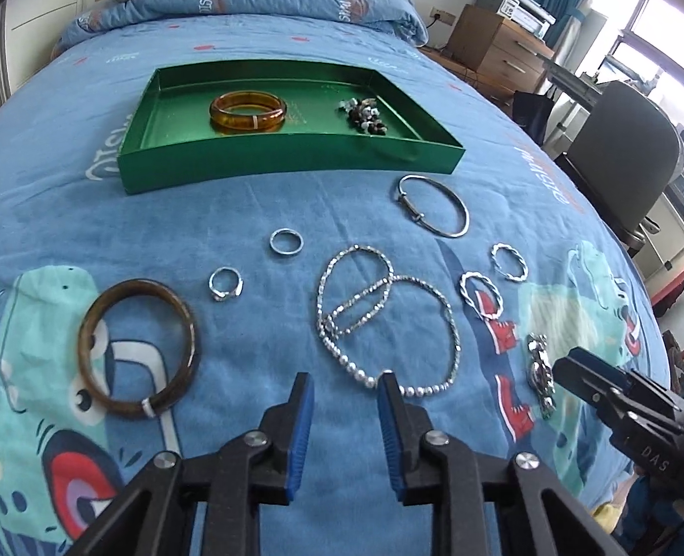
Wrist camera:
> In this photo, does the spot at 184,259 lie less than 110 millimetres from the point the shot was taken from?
no
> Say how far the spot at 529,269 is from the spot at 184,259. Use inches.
About 10.9 inches.
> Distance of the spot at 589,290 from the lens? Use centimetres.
About 26.4 centimetres from the camera.
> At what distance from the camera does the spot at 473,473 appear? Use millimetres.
Maybe 57 millimetres.
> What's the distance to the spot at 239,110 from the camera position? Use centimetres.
26.4 centimetres or so.
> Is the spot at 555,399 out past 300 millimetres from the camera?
no
